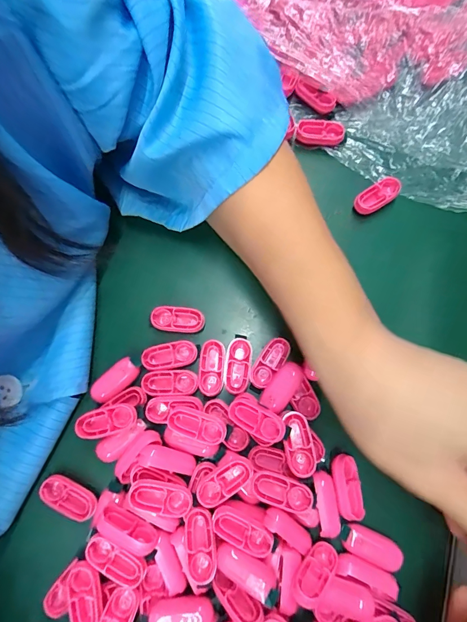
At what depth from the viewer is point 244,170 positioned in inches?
7.20

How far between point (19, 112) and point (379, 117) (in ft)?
0.67

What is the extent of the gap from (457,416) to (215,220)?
0.529 feet

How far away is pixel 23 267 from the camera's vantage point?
187 mm

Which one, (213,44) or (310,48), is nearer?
(213,44)

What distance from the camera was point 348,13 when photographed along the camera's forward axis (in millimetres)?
234

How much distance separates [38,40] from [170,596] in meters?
0.27

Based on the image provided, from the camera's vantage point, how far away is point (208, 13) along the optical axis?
177 millimetres

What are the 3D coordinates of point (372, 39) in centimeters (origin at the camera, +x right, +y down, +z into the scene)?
(9.0, -17.6, 23.0)

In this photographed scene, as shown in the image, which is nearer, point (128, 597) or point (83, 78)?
point (83, 78)

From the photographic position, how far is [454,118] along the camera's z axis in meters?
0.22

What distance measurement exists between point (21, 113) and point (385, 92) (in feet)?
0.69

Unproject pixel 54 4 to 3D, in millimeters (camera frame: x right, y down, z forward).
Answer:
(-69, -118, 136)

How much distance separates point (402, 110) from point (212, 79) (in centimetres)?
12.9

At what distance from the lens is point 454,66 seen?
216mm

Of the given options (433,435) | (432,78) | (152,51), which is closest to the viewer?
(433,435)

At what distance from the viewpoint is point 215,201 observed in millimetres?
200

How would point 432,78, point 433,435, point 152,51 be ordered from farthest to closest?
1. point 432,78
2. point 152,51
3. point 433,435

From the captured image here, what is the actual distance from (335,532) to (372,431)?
81 millimetres

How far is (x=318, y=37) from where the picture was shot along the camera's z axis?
231 mm

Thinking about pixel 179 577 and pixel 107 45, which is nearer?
pixel 107 45

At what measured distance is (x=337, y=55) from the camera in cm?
22.7

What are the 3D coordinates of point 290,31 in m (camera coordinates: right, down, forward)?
(0.037, -0.185, 0.234)
